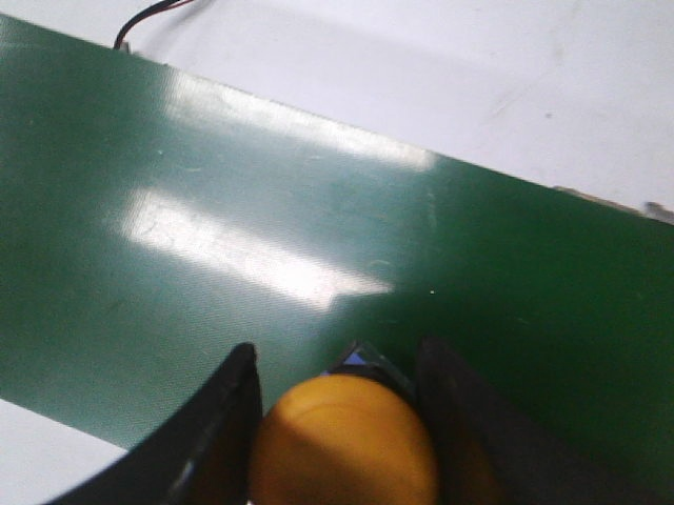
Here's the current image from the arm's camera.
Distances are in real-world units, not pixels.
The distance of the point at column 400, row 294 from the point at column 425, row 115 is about 12cm.
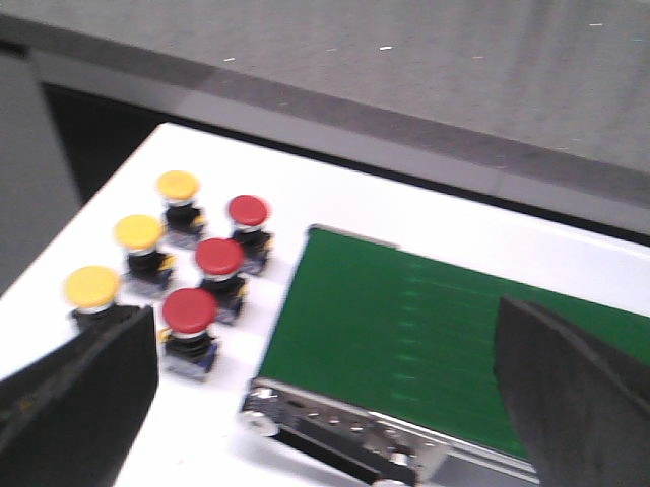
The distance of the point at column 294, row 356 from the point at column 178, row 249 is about 20cm.
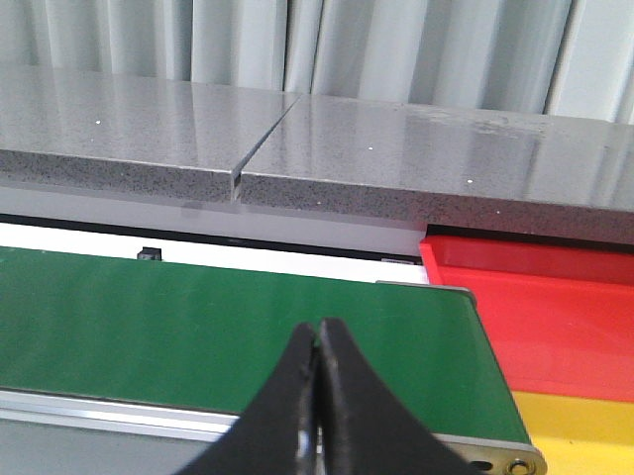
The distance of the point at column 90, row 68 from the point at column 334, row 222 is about 104cm.
